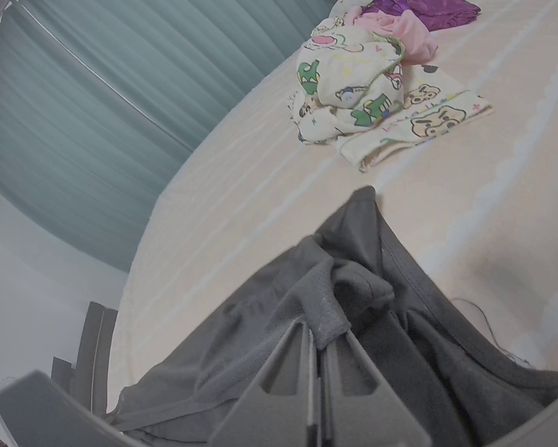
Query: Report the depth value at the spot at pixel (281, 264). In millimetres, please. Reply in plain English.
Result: The depth of the spot at pixel (281, 264) is 172 mm.
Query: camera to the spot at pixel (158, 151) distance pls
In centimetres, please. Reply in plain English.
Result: From the lens, the spot at pixel (158, 151) is about 143.2 cm away.
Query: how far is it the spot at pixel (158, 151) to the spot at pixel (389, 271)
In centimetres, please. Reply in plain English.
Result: The distance of the spot at pixel (158, 151) from the spot at pixel (389, 271) is about 175.9 cm.
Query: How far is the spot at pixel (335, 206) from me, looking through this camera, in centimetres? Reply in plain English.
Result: The spot at pixel (335, 206) lies at roughly 17.9 cm from the camera.
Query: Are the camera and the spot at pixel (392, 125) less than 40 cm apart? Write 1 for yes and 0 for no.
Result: 1
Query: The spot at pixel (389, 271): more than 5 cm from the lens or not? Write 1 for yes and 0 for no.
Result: 1
